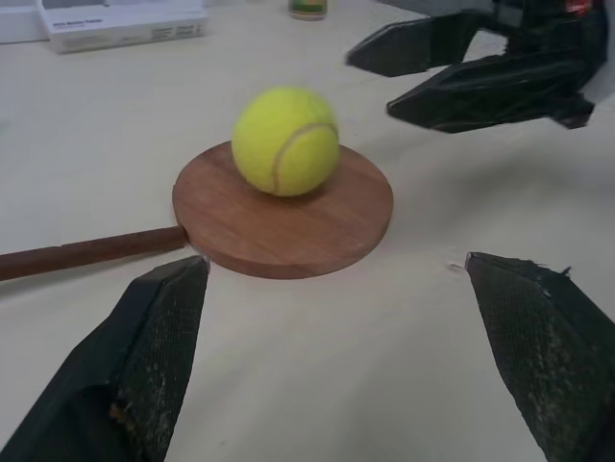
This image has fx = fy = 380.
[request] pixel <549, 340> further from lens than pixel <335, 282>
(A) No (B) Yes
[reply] A
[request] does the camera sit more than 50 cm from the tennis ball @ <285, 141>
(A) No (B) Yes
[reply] A
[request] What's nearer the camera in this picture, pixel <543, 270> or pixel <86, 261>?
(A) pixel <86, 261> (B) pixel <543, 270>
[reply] B
